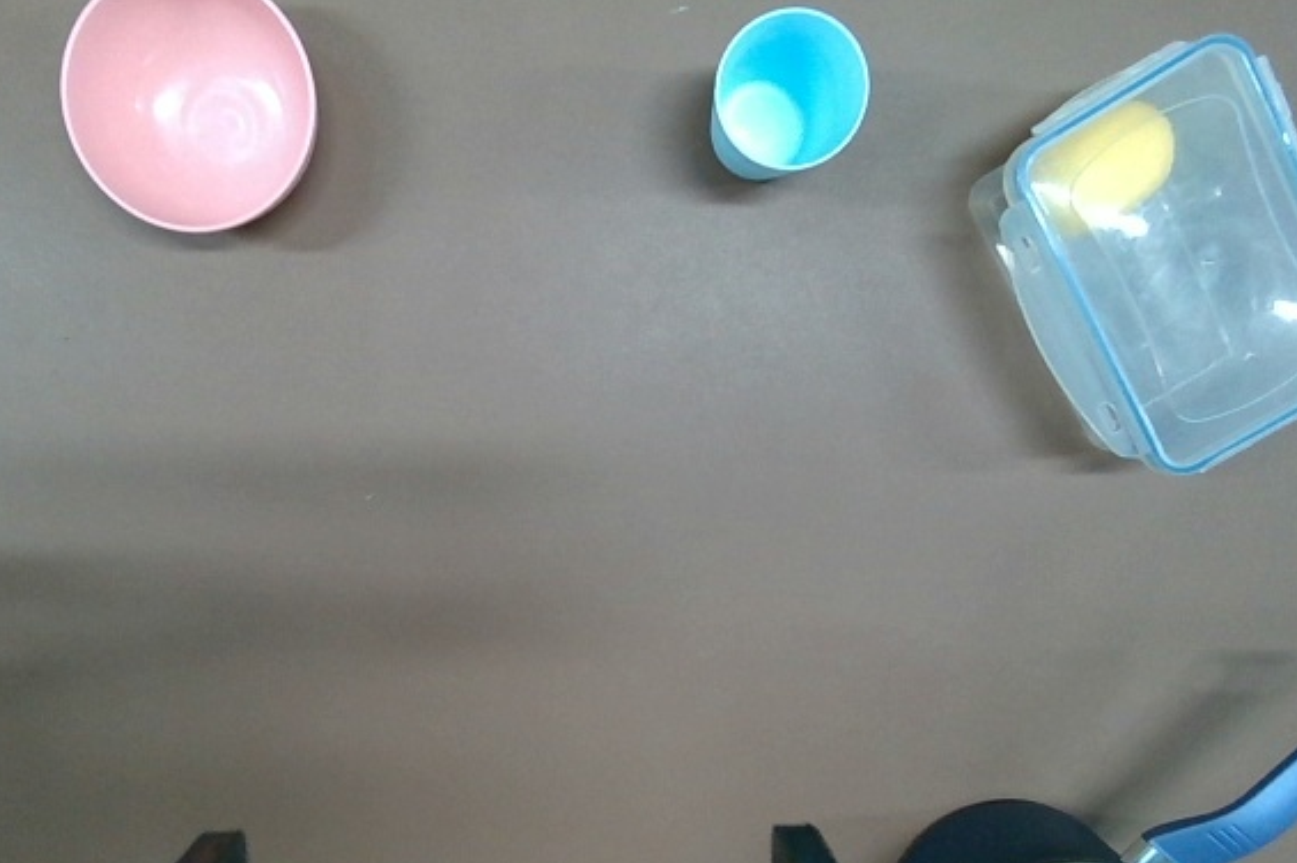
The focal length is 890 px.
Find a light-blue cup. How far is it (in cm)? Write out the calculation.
Location: (788, 111)
Edge pixels: (790, 8), (790, 173)
Apparent span = 173 - 8 = 165 px
True span: about 9.1 cm
Depth = focal length * true span / apparent span = 890 * 9.1 / 165 = 49.1 cm
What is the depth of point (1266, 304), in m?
0.487
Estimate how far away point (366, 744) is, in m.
0.586
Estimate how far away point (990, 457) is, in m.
0.550
